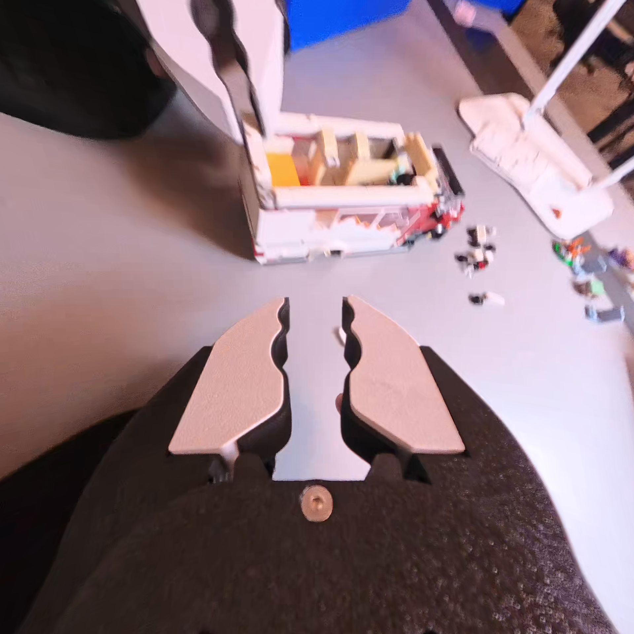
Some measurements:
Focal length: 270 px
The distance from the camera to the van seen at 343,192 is 15 centimetres.
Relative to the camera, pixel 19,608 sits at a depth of 10 centimetres.
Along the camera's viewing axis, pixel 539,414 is 22 centimetres out.
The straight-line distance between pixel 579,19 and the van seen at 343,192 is 268 centimetres.
